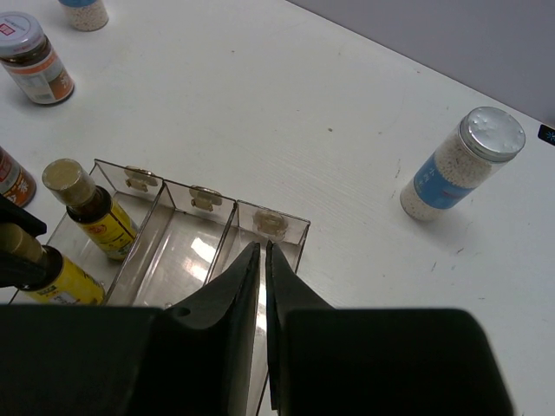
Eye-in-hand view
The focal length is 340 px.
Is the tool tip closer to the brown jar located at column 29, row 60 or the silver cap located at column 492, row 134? the silver cap
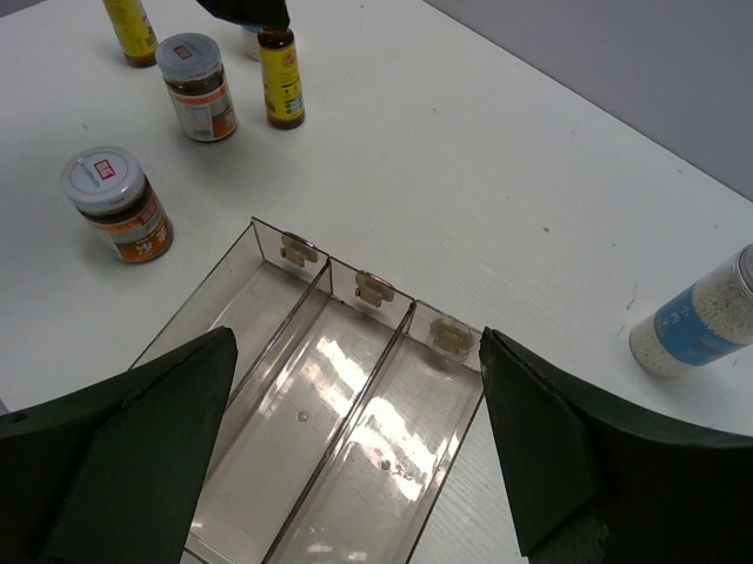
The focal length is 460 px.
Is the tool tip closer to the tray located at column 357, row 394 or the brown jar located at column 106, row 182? the tray
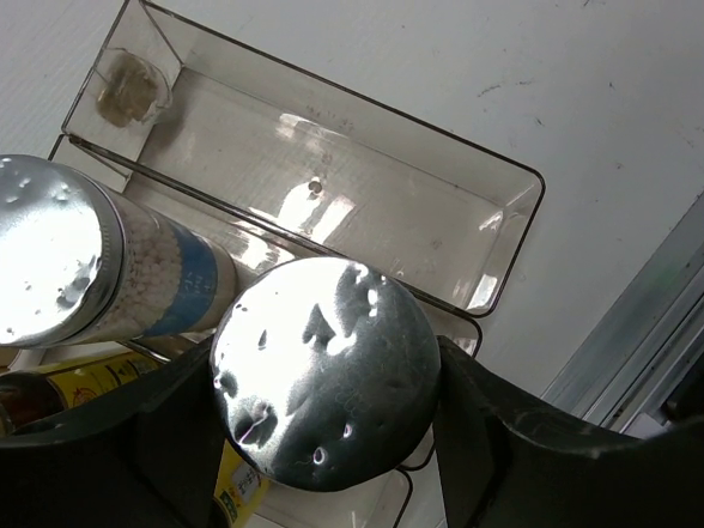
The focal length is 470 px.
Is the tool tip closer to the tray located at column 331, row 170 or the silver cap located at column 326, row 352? the silver cap
